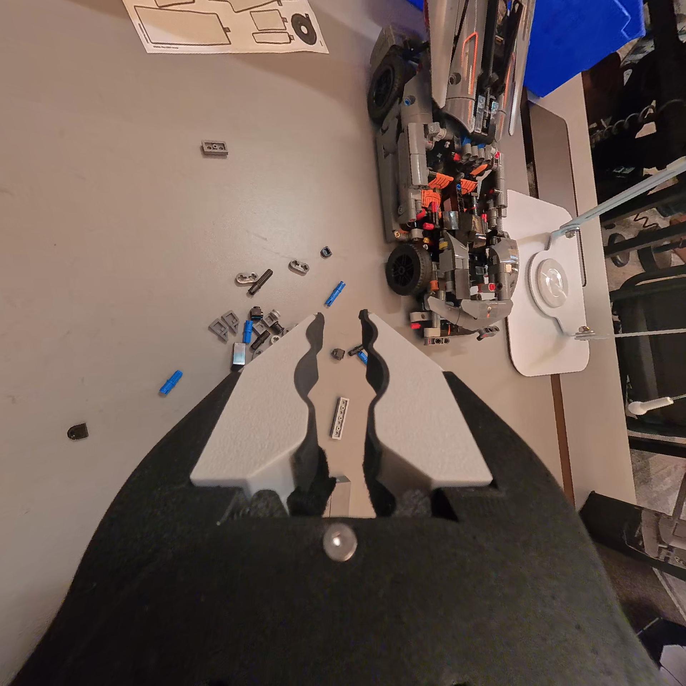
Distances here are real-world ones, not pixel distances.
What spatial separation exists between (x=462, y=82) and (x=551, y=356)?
30.8cm

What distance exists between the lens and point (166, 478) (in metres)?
0.06

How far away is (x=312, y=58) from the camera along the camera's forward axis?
0.819 ft

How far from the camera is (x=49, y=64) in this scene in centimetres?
17.0

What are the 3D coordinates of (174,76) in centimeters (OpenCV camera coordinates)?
(-11.7, -18.5, 20.0)

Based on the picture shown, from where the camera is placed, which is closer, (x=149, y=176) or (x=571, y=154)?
(x=149, y=176)

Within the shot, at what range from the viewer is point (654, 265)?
84.33 inches

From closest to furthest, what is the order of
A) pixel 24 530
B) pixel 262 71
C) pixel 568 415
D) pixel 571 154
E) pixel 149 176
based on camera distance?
pixel 24 530 → pixel 149 176 → pixel 262 71 → pixel 568 415 → pixel 571 154

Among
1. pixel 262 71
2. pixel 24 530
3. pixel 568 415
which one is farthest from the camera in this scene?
pixel 568 415

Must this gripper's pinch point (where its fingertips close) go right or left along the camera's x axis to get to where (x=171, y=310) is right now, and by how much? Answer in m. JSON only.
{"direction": "left", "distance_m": 0.112}

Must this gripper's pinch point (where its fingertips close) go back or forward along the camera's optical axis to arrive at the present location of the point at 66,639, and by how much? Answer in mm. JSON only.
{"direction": "back", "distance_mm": 111}

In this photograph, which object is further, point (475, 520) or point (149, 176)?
point (149, 176)

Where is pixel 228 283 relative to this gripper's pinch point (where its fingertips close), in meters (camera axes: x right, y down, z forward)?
(-0.082, -0.027, 0.051)

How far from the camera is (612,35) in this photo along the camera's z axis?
32.0cm

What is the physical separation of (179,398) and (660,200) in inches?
84.45

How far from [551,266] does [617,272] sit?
2.45 meters

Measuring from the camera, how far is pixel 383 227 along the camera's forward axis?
10.52 inches

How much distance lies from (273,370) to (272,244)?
15.5cm

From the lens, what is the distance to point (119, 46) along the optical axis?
7.34 inches

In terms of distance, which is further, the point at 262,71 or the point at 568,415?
the point at 568,415

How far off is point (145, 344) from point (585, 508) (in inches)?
19.90

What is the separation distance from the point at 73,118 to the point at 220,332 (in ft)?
0.50

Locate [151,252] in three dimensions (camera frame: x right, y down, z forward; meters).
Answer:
(-0.123, -0.058, 0.185)

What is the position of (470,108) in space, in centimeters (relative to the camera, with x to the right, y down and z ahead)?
(9.8, -18.1, 22.1)

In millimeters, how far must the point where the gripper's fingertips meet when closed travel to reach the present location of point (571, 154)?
518

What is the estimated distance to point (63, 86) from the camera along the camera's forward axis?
172mm

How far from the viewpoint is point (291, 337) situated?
111mm
